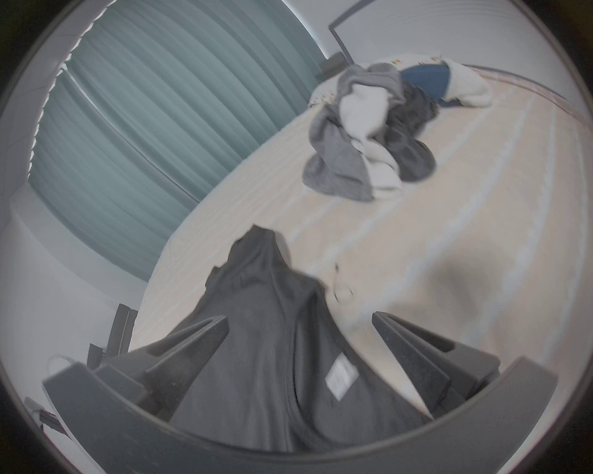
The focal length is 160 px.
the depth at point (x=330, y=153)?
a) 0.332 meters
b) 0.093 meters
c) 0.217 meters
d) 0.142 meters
c) 0.217 meters
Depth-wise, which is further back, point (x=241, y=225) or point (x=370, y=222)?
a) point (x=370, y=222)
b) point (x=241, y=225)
b) point (x=241, y=225)
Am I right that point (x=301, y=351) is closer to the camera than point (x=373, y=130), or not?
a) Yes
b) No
a) Yes
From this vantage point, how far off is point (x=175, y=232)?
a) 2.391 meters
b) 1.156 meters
b) 1.156 meters
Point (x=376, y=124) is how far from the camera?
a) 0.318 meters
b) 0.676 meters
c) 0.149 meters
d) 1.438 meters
c) 0.149 meters
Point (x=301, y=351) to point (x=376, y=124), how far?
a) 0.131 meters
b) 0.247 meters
b) 0.247 meters
